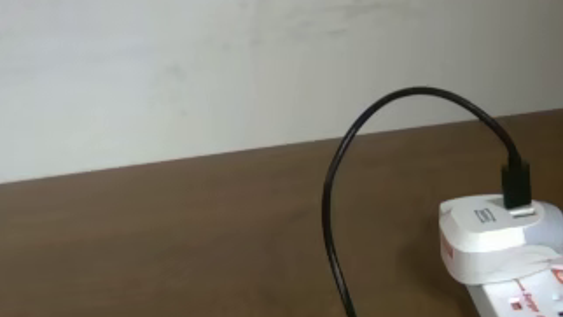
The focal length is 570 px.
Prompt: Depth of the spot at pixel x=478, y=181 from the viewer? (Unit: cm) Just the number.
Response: 50.5

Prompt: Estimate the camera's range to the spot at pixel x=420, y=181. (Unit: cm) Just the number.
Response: 51.8

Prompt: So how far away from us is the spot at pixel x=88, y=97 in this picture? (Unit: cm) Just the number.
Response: 60.2

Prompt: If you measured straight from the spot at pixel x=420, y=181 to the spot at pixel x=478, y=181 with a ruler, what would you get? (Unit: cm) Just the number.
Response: 4.9

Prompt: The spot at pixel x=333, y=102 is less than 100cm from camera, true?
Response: Yes

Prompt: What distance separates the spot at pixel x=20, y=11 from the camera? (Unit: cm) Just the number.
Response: 56.6

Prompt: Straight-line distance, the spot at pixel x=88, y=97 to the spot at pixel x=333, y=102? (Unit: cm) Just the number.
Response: 26.1

